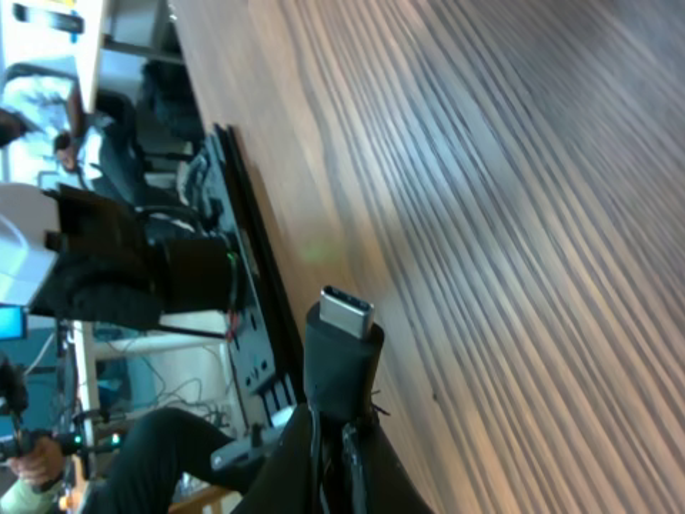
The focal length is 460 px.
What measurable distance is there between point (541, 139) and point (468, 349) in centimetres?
10.0

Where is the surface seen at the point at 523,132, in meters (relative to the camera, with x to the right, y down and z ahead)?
(0.076, -0.053, 0.195)

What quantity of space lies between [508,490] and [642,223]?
128 millimetres

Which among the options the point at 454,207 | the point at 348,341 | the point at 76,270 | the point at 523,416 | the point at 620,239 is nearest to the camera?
the point at 348,341

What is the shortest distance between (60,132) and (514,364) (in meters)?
2.642

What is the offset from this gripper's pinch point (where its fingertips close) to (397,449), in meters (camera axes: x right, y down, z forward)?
(0.033, 0.076, 0.171)

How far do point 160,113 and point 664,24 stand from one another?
220.4 centimetres

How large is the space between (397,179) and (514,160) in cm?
7.4

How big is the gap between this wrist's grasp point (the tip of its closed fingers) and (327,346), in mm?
21

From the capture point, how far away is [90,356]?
4.600ft

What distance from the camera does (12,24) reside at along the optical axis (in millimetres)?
2028

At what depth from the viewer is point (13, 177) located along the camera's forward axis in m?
2.640

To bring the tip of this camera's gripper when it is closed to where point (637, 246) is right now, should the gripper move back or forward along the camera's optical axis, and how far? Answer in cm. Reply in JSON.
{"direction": "forward", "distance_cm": 6.6}

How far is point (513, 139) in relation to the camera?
19.9 centimetres

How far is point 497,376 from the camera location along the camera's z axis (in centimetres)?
20.9

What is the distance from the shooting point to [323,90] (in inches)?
12.45

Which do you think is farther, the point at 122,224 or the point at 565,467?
the point at 122,224

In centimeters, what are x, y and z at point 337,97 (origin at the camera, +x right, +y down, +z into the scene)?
(-0.3, -10.4, 30.2)

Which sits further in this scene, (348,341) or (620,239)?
(620,239)

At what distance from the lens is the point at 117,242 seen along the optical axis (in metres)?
0.302

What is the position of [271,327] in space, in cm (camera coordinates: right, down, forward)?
(-5.2, 5.2, 34.1)

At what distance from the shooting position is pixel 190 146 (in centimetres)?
238.1

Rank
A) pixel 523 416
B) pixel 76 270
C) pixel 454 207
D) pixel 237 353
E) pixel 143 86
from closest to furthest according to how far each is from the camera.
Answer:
pixel 523 416 → pixel 454 207 → pixel 76 270 → pixel 237 353 → pixel 143 86

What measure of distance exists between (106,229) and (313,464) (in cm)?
28.2

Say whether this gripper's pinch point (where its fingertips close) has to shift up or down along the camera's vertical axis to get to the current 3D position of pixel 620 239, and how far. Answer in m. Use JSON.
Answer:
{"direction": "up", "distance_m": 0.041}

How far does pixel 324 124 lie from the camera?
0.316 m
